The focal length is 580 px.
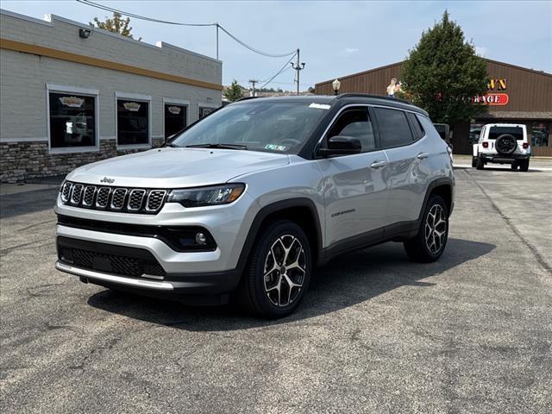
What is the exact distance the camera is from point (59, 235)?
4574 mm

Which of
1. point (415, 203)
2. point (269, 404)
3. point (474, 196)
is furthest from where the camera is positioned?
point (474, 196)

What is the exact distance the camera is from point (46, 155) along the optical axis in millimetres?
16797

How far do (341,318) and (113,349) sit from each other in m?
1.78

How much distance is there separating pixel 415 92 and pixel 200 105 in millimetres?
21646

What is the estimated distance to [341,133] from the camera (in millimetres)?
5445

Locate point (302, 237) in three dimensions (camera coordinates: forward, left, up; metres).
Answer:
(4.70, -0.21, -0.25)

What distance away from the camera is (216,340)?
412 centimetres

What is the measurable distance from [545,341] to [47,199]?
34.5 feet

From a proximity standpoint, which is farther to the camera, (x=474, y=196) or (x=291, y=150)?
(x=474, y=196)

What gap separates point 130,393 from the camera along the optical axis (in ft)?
10.9

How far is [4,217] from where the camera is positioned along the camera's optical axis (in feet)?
32.1

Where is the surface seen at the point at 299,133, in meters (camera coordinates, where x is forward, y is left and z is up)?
(5.11, -0.21, 0.65)

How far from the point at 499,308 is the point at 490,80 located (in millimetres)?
44315

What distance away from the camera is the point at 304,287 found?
4.78m

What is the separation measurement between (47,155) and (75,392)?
14.8 metres

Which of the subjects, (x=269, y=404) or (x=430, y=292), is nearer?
(x=269, y=404)

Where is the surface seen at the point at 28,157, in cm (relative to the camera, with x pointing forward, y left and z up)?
(1617, 690, 139)

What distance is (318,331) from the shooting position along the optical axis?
171 inches

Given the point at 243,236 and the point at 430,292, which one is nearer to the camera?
the point at 243,236

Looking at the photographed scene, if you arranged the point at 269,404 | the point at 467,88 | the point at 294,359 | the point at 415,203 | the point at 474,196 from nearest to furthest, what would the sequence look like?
the point at 269,404 < the point at 294,359 < the point at 415,203 < the point at 474,196 < the point at 467,88

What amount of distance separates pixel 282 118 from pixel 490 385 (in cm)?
296

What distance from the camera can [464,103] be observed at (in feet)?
137
